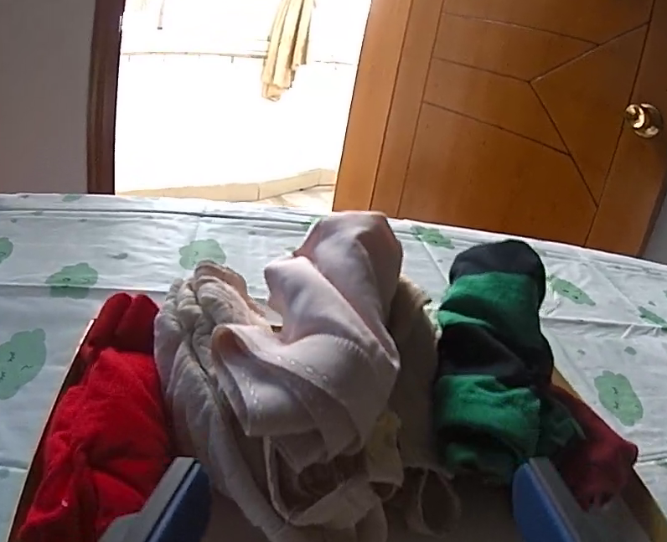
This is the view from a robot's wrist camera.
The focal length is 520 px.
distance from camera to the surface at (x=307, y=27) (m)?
It's about 2.675 m away.

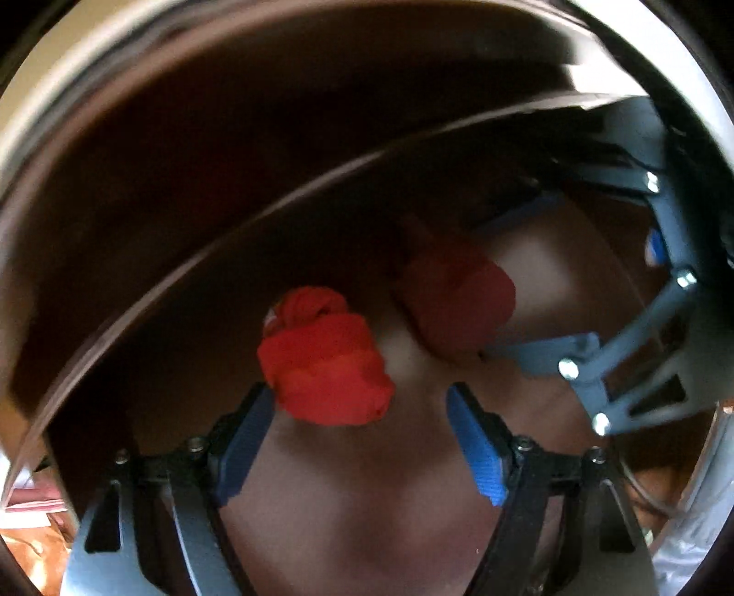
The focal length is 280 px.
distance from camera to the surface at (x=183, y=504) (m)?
It's about 0.047 m away.

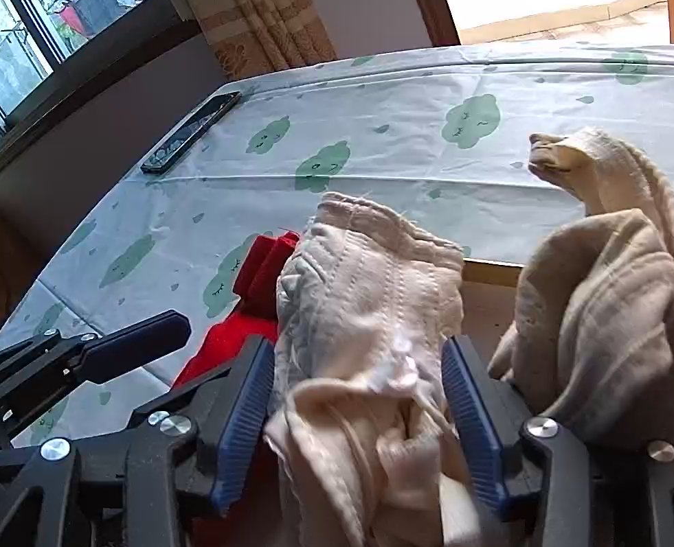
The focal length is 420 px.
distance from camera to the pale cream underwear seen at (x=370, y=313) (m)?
It's about 0.120 m away.

